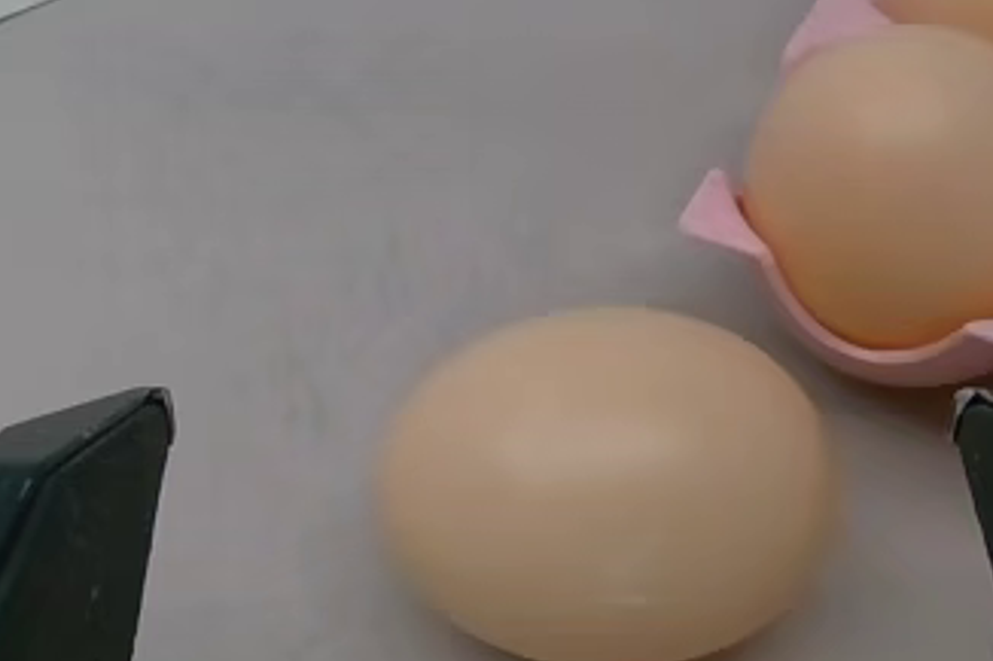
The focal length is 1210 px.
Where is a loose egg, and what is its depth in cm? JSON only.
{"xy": [604, 491], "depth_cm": 11.3}
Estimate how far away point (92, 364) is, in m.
0.160
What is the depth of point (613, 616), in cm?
11.7
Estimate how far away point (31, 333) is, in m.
0.164
